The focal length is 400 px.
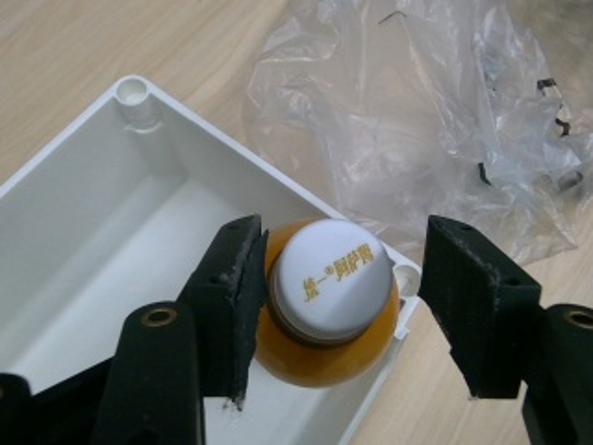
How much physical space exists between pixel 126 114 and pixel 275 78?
3.25 inches

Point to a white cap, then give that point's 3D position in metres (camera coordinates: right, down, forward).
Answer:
(330,279), at (0.008, 0.013, 0.090)

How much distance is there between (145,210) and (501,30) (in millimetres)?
304

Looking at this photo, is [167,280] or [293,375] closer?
[293,375]

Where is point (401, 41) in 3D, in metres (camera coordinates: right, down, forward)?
(0.058, -0.099, 0.218)

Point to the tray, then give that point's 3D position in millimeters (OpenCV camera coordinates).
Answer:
(56, 230), at (-138, 5, 234)

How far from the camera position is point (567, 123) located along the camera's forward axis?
11.47 inches

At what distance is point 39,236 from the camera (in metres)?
0.225

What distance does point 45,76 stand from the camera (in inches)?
11.97

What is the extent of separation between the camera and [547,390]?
6.4cm

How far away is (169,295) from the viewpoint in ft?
0.843

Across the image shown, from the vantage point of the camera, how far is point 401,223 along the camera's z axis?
0.229m

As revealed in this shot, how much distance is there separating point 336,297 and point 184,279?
0.190 m

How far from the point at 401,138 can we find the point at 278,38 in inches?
3.61

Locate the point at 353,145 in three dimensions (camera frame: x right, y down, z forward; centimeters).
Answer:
(3.4, -4.6, 24.1)

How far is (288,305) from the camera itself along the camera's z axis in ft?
0.291

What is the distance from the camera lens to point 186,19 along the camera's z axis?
32.9 centimetres

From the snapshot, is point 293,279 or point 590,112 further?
point 590,112

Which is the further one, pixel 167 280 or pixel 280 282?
pixel 167 280
